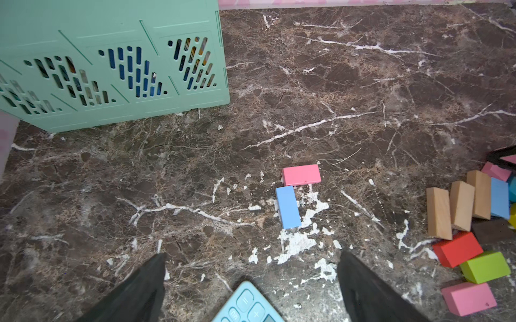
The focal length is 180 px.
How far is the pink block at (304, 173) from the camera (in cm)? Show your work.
Real size ≈ 6.1 cm
Edges: (283, 177), (319, 172)
Apparent size = √((319 − 283)² + (177 − 172)²) = 36 px
Depth = focal length × real size ÷ apparent size = 180 × 6.1 ÷ 36 = 30.5 cm
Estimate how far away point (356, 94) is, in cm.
36.6
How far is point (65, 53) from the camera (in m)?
0.204
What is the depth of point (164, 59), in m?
0.236
